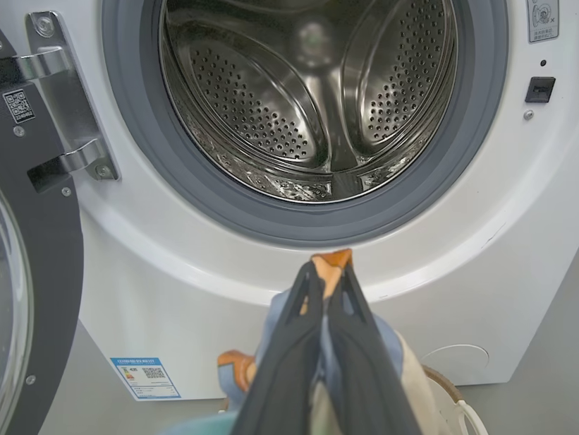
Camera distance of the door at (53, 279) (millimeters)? Roughly 283 mm
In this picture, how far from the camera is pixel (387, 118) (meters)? Roughly 0.619 m
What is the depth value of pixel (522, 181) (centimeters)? Roughly 30.9 cm
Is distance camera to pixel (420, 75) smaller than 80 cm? Yes
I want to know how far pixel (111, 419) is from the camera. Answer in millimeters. Roughly 546 mm
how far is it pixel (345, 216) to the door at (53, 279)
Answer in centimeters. Roughly 25.4 cm
